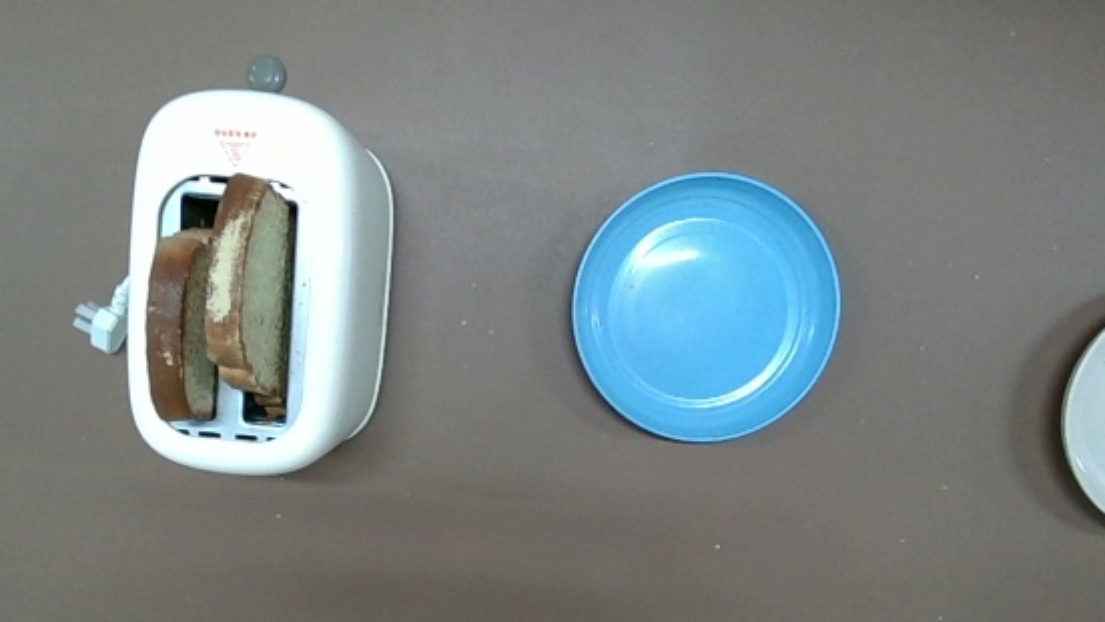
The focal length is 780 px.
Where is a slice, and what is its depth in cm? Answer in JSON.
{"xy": [179, 368], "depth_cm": 40.0}
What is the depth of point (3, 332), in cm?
61.3
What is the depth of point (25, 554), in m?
0.638
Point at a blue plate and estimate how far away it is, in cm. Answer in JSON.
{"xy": [706, 307], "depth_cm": 58.8}
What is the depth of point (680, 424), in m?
0.592
